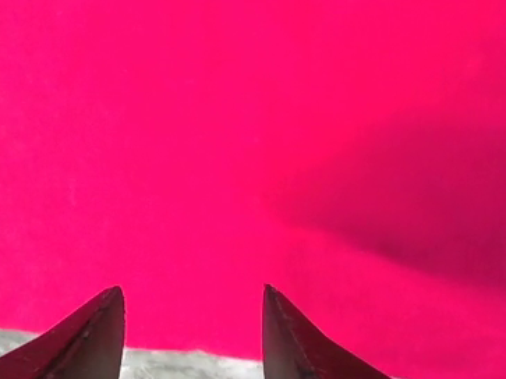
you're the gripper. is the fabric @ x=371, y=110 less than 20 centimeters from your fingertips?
yep
